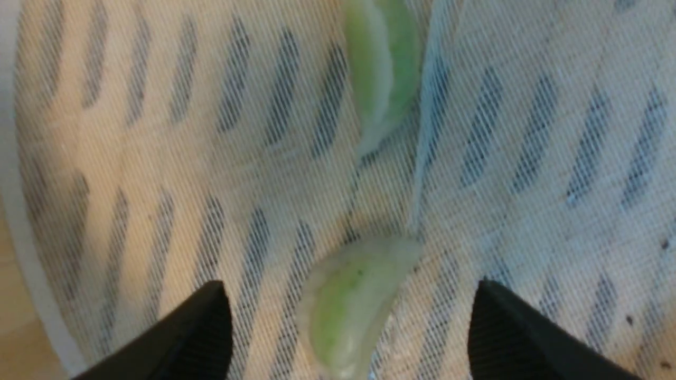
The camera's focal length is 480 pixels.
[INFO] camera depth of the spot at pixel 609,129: 13.0 centimeters.
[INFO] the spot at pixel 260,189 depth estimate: 14.7 centimeters.
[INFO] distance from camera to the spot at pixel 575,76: 12.9 centimeters.
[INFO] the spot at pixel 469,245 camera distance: 13.8 centimeters.
